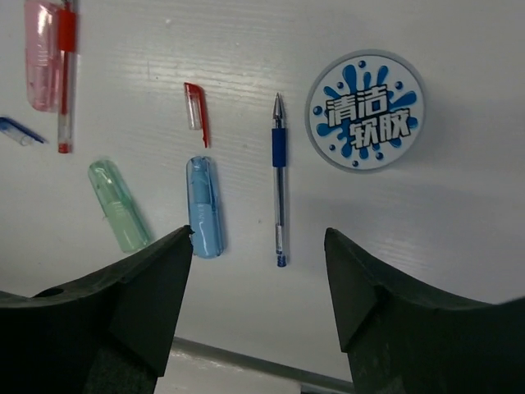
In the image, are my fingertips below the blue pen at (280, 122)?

Yes.

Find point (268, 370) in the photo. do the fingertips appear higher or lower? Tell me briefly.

The fingertips are higher in the photo.

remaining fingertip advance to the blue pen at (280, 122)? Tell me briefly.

The blue pen at (280, 122): 11.3 cm.

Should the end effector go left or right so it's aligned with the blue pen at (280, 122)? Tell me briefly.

Going by the photo, right.

